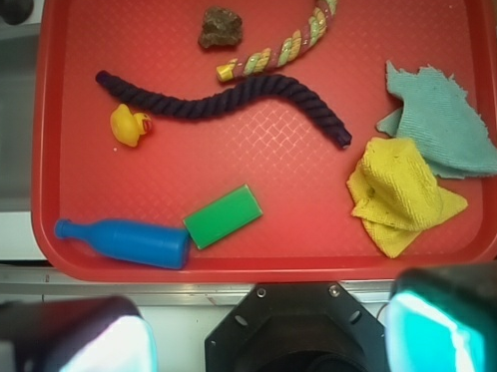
i need the depth for the rock
I need it in inches.
10.8in
What's the camera's distance to the green block? I need it in inches.
10.6in
What's the physical length of the green block? I need it in inches.
2.4in
What's the grasp width for the yellow round toy? I need it in inches.
1.2in
Calculate the distance from the yellow round toy at [127, 124] to the blue bottle at [129, 242]. I need it in inches.
3.7in
How far does the camera sit from the red tray? I need it in inches.
11.0in
The green block: how wide? I need it in inches.
1.1in
